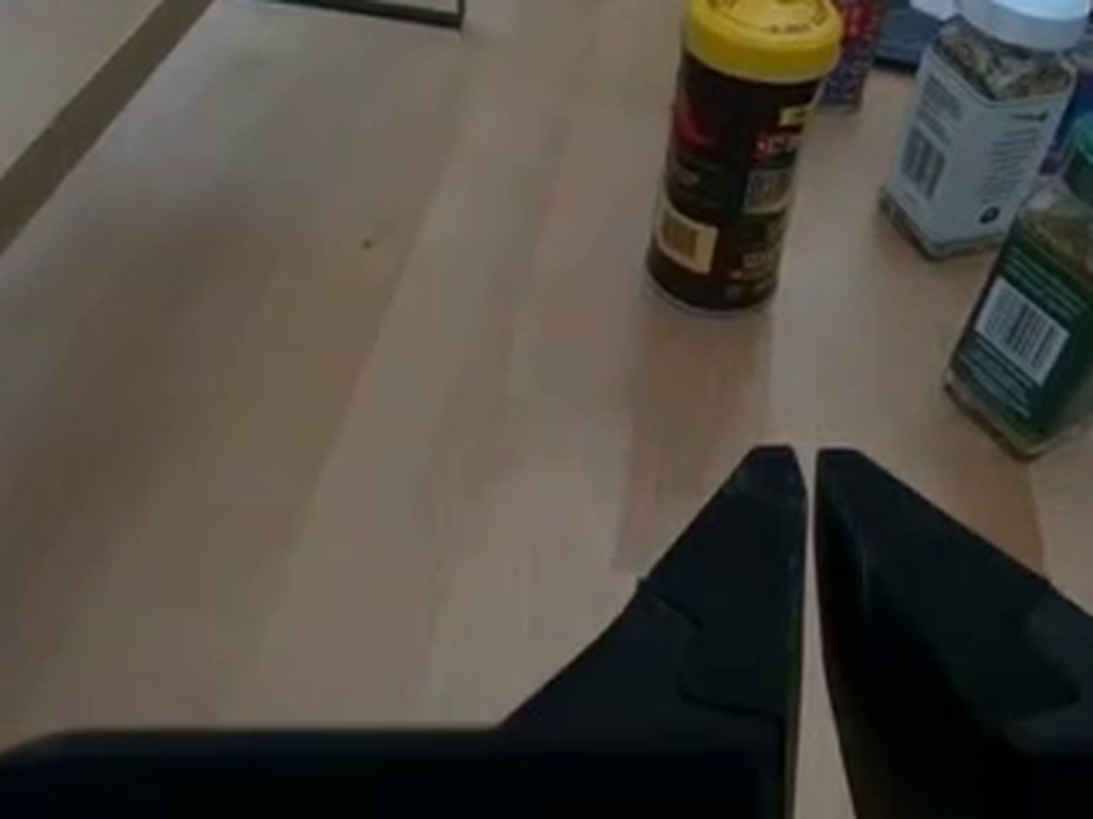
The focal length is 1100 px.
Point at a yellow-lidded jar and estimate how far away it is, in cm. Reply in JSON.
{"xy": [759, 18], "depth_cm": 32.7}
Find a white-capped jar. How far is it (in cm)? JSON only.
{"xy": [993, 82], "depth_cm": 38.2}
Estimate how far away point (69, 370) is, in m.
0.325
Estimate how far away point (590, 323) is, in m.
0.375
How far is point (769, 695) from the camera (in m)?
0.061
